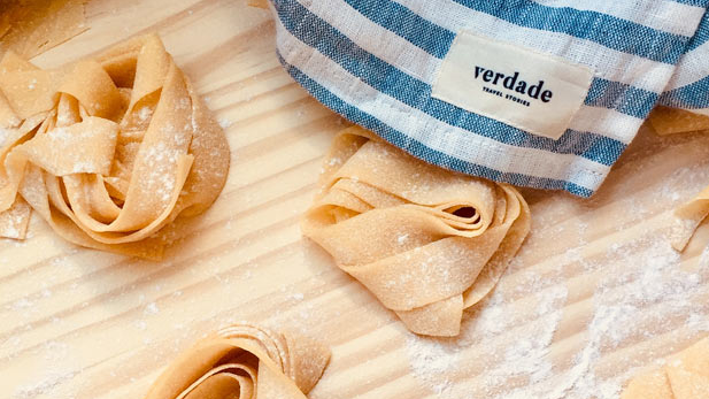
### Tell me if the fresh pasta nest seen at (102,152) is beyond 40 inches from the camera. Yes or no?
No

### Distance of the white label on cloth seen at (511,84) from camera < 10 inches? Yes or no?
No

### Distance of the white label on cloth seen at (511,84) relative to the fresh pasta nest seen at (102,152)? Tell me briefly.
About 4.8 inches apart.

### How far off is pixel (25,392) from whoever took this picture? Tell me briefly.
It's roughly 21.2 inches from the lens.

